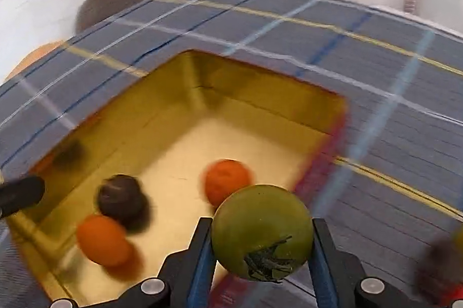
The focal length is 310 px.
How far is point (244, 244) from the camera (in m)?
0.098
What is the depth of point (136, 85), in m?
0.263
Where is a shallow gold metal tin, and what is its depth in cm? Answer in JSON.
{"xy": [202, 108], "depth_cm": 30.2}
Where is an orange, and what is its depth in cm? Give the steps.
Location: (225, 177)
Edge pixels: (204, 193), (244, 165)
Apparent span = sqrt((244 - 204)^2 + (193 - 165)^2) = 49 px
Real span ≈ 3.4 cm
Depth = focal length * real span / apparent span = 310 * 3.4 / 49 = 21.5 cm
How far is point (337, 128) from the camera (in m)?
0.214
